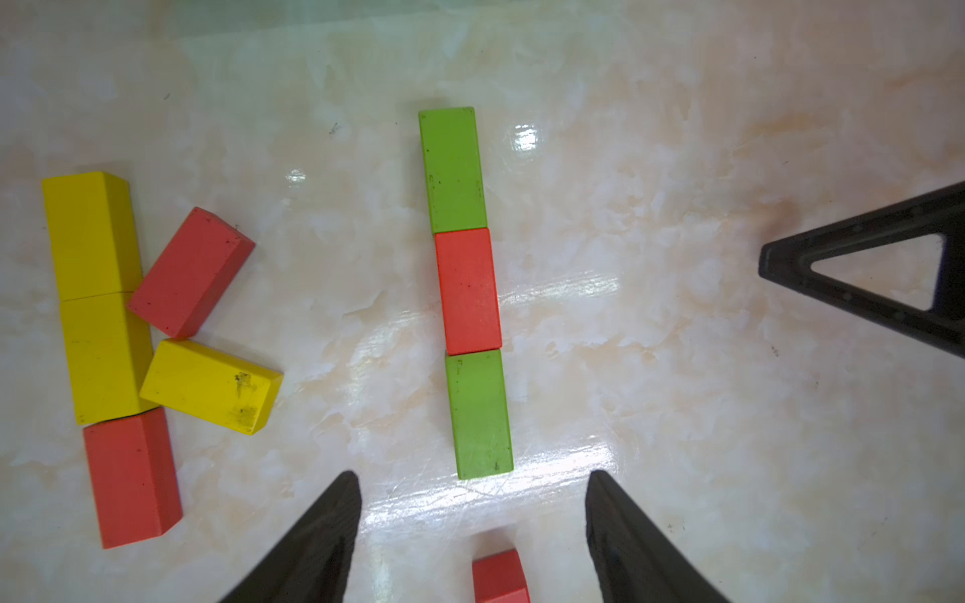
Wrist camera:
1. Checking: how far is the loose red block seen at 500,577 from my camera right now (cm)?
Around 18.4 centimetres.
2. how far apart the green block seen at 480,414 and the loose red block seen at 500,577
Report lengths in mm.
Around 88 millimetres.
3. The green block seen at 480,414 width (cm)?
Around 2.9 centimetres.
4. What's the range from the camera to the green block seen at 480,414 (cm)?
Around 17.6 centimetres.
